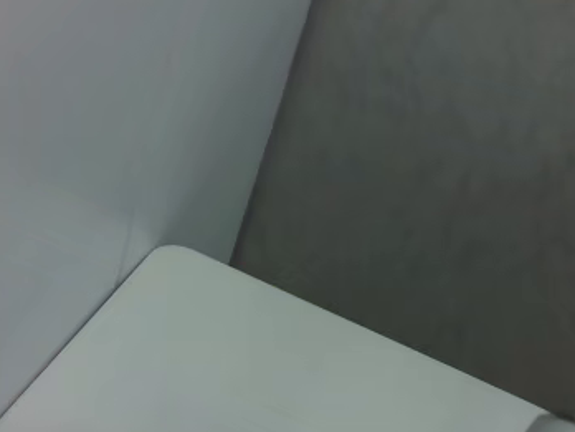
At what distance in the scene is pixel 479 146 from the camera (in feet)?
3.437

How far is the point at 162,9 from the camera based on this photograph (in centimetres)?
61.8

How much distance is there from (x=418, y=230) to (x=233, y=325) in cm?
40.2

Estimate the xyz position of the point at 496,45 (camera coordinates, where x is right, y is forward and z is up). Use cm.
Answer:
(19.7, 99.1, 16.1)

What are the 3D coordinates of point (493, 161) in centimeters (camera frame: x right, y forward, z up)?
(20.8, 105.1, 5.5)

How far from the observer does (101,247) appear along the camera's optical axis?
2.261 feet

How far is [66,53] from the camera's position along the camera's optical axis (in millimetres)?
510

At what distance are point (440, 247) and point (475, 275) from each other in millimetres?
49

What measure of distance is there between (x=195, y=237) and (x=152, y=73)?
12.94 inches

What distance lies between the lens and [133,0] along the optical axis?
56.9 cm

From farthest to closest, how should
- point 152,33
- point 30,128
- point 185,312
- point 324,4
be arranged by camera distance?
point 324,4
point 185,312
point 152,33
point 30,128

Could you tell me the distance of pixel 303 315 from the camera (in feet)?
2.631

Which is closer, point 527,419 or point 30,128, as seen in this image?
point 30,128

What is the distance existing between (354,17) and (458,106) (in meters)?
0.137

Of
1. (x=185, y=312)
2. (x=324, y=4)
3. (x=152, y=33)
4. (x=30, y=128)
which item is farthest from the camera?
(x=324, y=4)

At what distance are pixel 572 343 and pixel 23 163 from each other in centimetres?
77.6

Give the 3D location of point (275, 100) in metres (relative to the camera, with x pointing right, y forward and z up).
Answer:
(-0.013, 1.046, 0.119)

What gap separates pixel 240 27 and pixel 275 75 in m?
0.194

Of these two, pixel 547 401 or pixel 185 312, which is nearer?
pixel 185 312

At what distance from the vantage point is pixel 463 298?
1143 mm

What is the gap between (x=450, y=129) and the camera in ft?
3.440

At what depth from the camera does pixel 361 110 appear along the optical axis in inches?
42.15

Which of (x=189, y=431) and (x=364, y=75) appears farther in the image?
(x=364, y=75)
